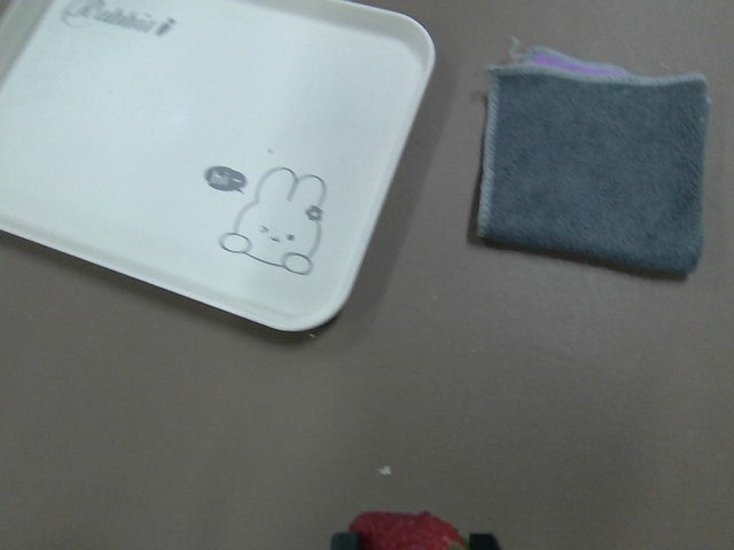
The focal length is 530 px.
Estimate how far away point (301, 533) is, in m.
0.275
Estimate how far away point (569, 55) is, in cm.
34.4
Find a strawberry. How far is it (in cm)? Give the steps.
Pixel: (381, 529)
Edges: (351, 531), (457, 531)
Apparent span = 457 - 351 = 106 px
Real span ≈ 3.0 cm
Depth = focal length × real span / apparent span = 530 × 3.0 / 106 = 15.0 cm
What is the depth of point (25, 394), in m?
0.311
